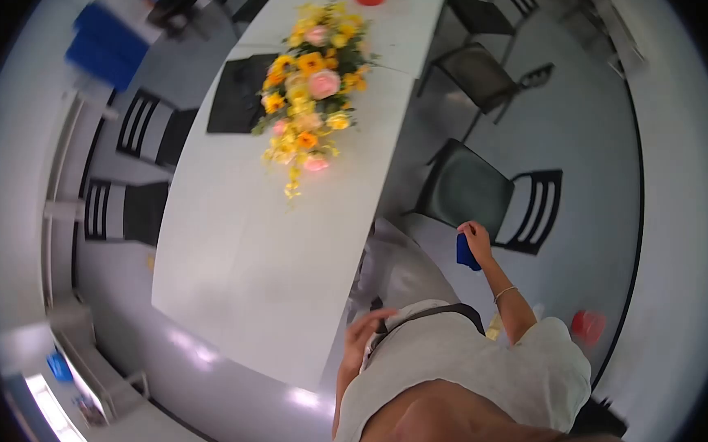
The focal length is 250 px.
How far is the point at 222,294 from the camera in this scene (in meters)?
0.83

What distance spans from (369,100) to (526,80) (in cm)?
88.3

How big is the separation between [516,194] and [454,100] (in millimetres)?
974

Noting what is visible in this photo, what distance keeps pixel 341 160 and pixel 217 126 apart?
0.47m

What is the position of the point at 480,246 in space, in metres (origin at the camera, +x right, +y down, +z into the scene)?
(0.304, 0.062, 0.545)

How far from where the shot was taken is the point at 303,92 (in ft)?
1.95

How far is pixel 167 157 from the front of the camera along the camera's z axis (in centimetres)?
116.0

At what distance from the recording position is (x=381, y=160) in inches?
29.40

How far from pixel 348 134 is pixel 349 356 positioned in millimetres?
606

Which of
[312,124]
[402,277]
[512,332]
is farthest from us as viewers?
[402,277]

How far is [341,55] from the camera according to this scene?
60.5 centimetres

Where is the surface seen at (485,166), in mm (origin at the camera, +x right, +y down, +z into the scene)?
(611, -252, 1034)

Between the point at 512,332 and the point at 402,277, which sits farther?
the point at 402,277

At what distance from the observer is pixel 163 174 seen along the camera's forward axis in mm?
1176

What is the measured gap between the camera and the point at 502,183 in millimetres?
1024

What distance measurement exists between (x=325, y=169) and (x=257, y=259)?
0.37 m

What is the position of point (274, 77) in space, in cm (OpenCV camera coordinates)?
(-24.0, -43.8, 64.6)

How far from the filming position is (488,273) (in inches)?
19.94

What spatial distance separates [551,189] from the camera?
751 mm

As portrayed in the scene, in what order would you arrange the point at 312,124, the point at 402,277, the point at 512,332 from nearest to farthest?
the point at 512,332 < the point at 312,124 < the point at 402,277

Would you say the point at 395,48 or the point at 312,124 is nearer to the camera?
the point at 312,124

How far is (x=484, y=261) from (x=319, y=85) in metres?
0.60
